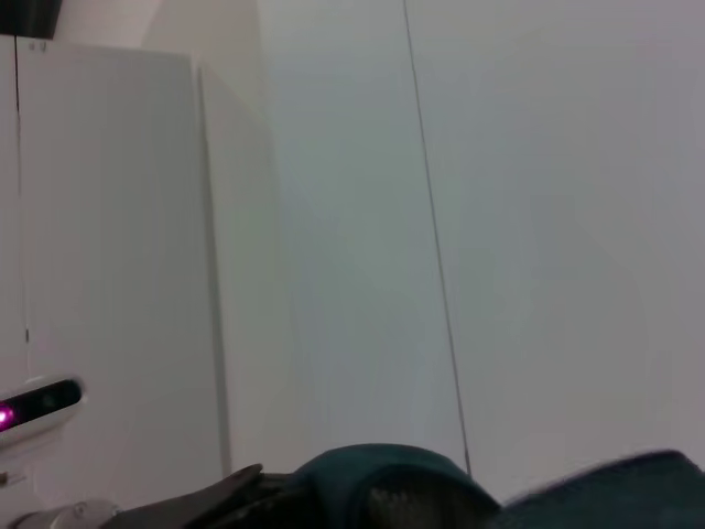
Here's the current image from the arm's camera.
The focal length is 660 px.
The range from the camera to the spot at pixel column 282, row 293 is 1026 millimeters.
Looking at the spot at pixel column 378, row 125 and the spot at pixel column 625, row 141, what sits nearer the lens is the spot at pixel column 625, row 141.
The spot at pixel column 525, row 93 appears at a camera distance of 625 millimeters.
The spot at pixel column 378, row 125 lies at a distance from the spot at pixel column 625, row 141 of about 340 millimeters.
Of the pair the spot at pixel column 520, row 459 and the spot at pixel column 97, row 213, the one farther out is the spot at pixel column 97, row 213.
The spot at pixel column 484, row 225 has a depth from the camera of 672 millimeters.
